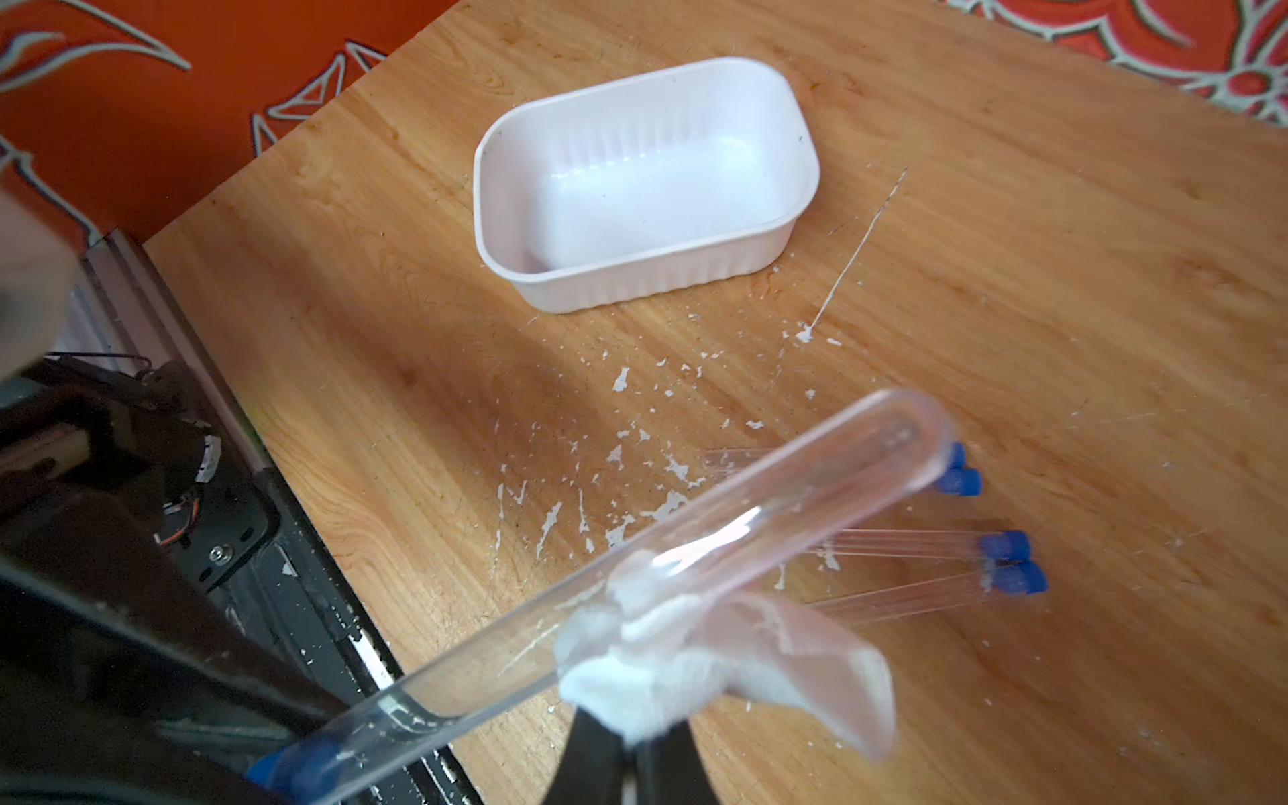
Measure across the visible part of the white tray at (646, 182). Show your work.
Actual size ≈ 16.9 cm
Opposite edges: (620, 81), (666, 290)
Size in the image = √((666 − 620)² + (290 − 81)²) = 214 px
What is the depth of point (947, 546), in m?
0.28
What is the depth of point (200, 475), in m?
0.34
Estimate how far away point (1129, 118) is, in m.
0.37
